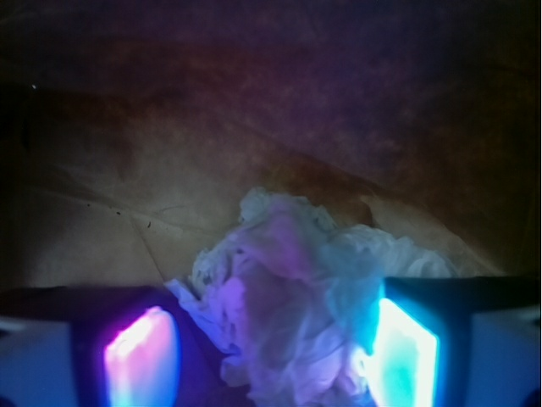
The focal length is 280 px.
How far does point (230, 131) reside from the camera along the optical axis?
7.8 cm

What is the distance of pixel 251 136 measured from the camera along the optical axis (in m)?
0.08

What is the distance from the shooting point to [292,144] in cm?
7.8

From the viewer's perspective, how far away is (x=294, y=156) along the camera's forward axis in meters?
0.08

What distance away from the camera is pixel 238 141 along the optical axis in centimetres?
7.8

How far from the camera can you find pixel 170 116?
0.255 feet
